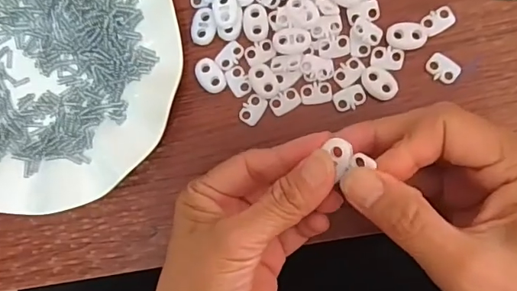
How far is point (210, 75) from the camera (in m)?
0.287
